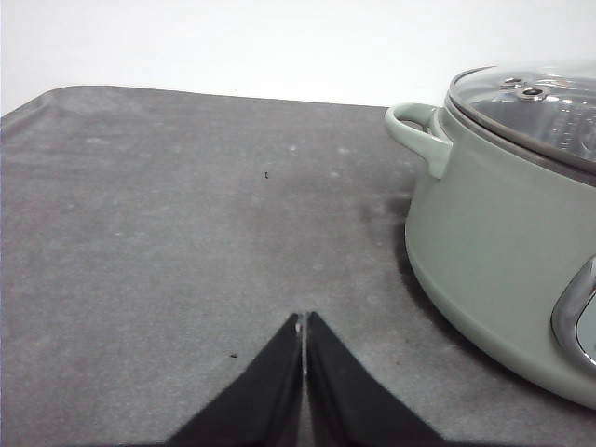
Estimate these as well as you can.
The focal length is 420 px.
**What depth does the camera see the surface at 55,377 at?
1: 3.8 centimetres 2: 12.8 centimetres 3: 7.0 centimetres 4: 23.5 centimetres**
4

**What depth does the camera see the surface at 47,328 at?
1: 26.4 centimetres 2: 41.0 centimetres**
1

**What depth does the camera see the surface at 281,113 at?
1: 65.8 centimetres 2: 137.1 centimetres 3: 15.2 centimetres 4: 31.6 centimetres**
1

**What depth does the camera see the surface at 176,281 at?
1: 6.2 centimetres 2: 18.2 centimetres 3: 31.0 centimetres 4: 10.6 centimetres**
3

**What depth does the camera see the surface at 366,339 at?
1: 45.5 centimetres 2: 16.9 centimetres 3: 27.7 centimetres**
3

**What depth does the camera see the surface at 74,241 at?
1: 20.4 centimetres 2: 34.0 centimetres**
2

